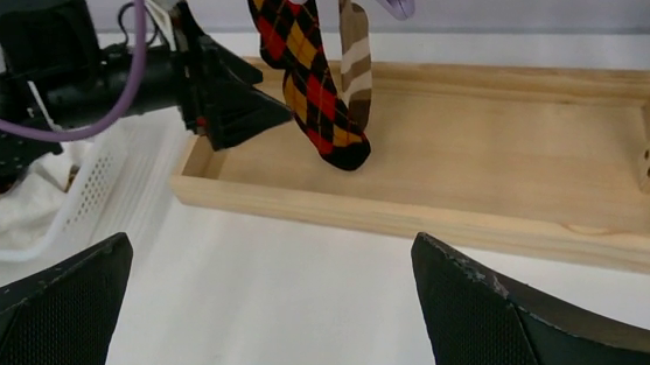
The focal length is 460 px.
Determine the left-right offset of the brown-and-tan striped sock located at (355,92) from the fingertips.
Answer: The lateral shift required before the jaws line up with the brown-and-tan striped sock located at (355,92) is 9.3cm to the right.
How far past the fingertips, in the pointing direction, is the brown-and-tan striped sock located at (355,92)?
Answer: The gripper's remaining advance to be level with the brown-and-tan striped sock located at (355,92) is 34.8cm.
